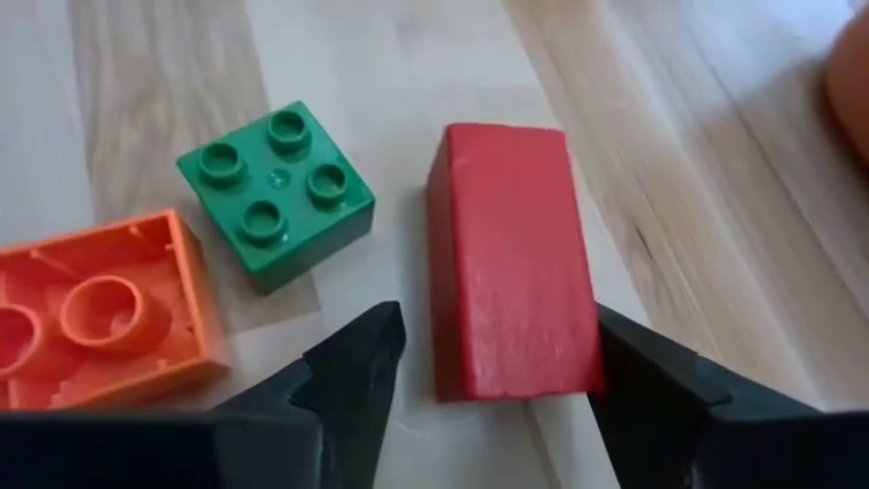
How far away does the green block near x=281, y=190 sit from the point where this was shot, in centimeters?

9.5 centimeters

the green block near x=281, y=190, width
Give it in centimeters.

3.1 centimeters

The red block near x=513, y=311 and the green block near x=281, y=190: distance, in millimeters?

56 millimeters

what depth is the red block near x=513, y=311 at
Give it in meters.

0.083 meters

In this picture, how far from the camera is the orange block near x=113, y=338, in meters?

0.077 meters

